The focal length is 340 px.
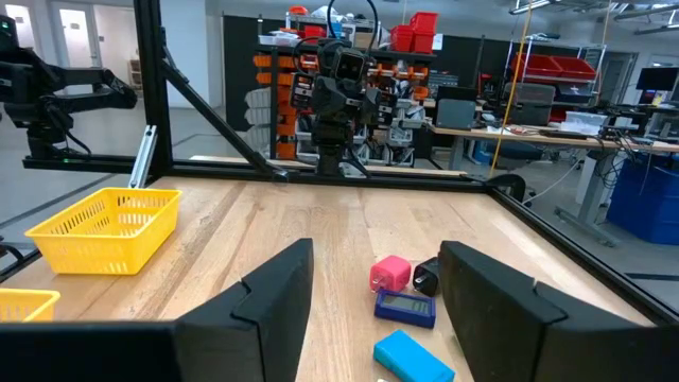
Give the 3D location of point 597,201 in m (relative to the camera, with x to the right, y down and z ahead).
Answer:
(2.136, 0.058, 2.865)

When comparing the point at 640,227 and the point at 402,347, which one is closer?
the point at 402,347

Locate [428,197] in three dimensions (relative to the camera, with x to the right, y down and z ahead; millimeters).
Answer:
(181, 8, 726)

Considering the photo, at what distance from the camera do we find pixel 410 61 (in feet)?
7.482

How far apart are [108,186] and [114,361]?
774 mm

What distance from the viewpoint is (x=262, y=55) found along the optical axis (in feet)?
8.613

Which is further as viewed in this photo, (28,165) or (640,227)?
(640,227)

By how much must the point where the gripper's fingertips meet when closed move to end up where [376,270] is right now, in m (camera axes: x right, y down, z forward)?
(0.029, 0.068, 0.287)

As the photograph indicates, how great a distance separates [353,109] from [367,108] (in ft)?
0.130

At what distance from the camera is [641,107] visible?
416.8cm

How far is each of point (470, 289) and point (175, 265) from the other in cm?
41.7

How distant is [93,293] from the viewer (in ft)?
1.190

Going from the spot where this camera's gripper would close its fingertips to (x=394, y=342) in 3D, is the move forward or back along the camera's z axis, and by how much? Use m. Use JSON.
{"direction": "forward", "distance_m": 0.198}

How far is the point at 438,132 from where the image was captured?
2.308 meters

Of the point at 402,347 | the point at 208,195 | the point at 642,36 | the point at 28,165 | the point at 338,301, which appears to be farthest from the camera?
the point at 642,36

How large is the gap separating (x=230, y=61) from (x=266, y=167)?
3.633 meters

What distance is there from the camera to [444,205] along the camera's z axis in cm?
69.3

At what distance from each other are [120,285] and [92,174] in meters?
0.487

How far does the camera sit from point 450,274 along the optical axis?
0.314 ft

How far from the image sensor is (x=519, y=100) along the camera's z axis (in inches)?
109.81

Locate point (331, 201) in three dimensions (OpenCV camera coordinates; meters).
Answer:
(-0.020, 0.013, 0.670)

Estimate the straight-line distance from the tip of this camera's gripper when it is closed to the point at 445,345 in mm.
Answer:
270

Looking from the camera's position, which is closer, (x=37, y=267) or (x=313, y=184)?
(x=37, y=267)

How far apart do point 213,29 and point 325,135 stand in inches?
186.83

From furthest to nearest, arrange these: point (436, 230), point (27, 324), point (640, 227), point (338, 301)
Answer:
point (640, 227) > point (436, 230) > point (338, 301) > point (27, 324)

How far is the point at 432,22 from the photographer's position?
7.334 ft

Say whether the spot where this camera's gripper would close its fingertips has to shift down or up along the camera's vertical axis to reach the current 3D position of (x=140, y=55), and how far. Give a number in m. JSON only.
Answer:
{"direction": "up", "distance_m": 0.281}
